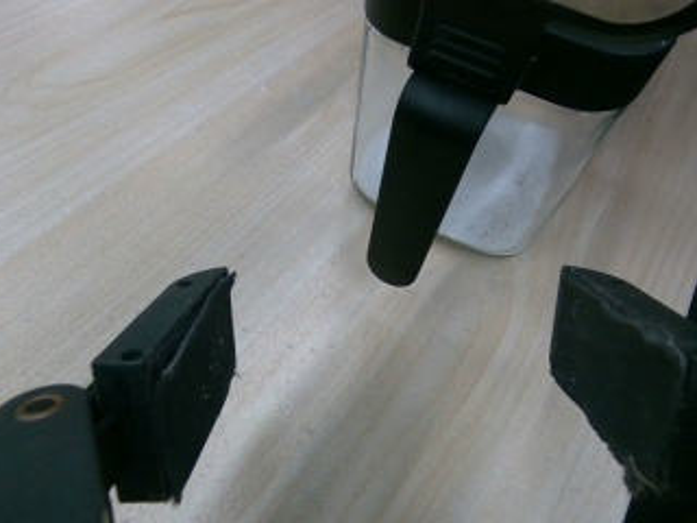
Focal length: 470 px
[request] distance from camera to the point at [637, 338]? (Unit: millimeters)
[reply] 74
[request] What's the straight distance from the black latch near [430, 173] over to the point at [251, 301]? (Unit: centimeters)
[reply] 7.3
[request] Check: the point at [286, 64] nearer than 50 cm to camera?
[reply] yes
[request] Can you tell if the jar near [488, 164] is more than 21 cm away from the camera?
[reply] no
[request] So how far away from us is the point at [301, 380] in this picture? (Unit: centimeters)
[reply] 13.6
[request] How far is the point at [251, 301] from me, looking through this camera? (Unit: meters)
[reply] 0.149
